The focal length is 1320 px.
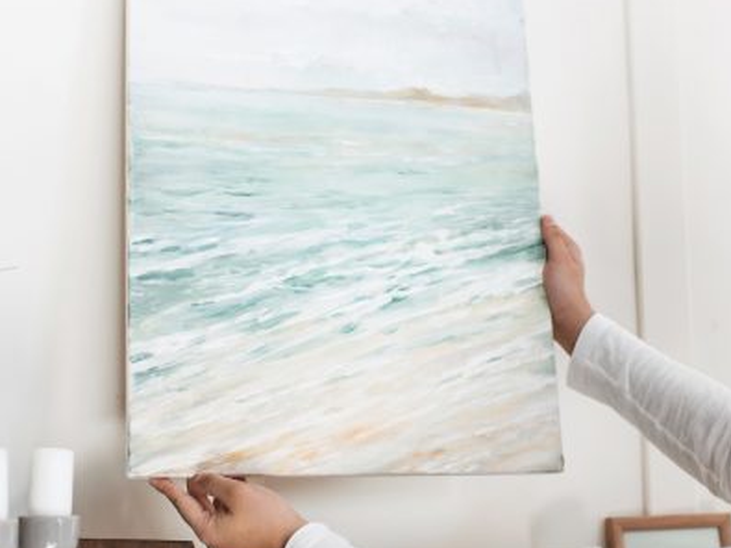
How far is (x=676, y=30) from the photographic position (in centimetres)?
236

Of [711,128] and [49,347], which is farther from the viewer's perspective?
[711,128]

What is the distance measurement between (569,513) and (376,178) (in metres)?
0.65

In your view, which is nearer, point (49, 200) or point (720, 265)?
point (49, 200)

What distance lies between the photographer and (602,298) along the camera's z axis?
224cm

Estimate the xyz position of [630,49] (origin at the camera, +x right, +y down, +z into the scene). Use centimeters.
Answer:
(47, -40, 233)

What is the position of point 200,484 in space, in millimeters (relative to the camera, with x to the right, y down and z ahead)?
(-217, 278, 1757)

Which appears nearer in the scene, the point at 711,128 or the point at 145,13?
the point at 145,13

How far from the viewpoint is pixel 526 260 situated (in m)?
2.08

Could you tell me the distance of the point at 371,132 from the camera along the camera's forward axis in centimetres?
204

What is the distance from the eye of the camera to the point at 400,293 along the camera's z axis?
6.56 ft

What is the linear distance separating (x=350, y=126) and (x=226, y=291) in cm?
33

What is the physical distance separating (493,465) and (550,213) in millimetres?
476

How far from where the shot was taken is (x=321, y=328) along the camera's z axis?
1.95 m

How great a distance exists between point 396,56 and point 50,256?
62cm

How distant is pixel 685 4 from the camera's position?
2377 millimetres

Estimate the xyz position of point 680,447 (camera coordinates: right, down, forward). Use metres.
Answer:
(0.45, 0.25, 1.87)

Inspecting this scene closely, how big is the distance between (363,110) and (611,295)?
55cm

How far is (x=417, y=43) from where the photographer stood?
83.0 inches

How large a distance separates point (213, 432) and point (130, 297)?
0.22m

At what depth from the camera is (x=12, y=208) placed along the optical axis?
1.94 m
